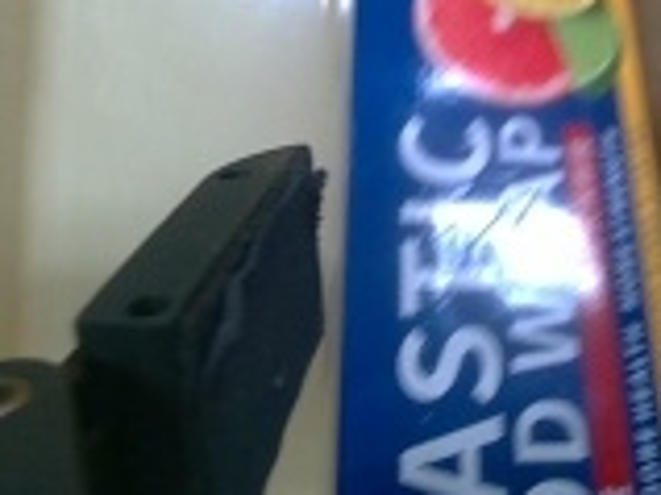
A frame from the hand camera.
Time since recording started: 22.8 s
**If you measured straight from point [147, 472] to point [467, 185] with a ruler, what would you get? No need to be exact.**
3 inches

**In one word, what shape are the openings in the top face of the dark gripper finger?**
Round

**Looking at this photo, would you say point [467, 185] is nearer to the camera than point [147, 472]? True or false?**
false

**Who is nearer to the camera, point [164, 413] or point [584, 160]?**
point [164, 413]

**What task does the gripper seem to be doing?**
Reaching for a food wrap box

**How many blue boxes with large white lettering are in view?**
There is one blue box with large white lettering.

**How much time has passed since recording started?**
22.8 seconds have passed since recording started.

